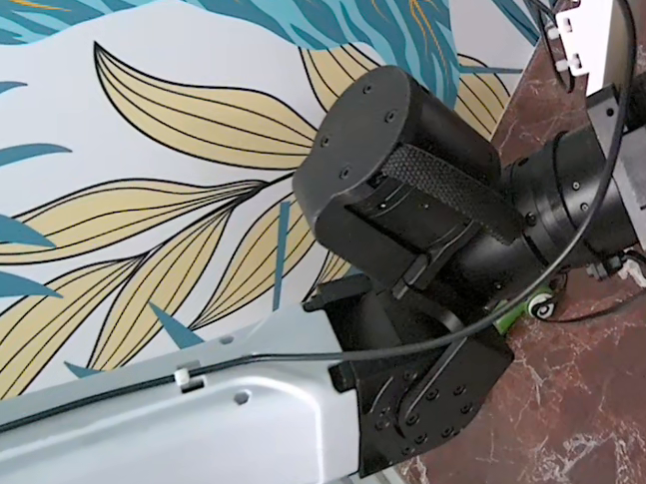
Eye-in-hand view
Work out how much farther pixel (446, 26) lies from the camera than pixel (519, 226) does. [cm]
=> 40.2
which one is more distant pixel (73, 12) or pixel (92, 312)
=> pixel (92, 312)
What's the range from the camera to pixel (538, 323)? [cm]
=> 55.8
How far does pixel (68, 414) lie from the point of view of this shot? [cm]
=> 30.6
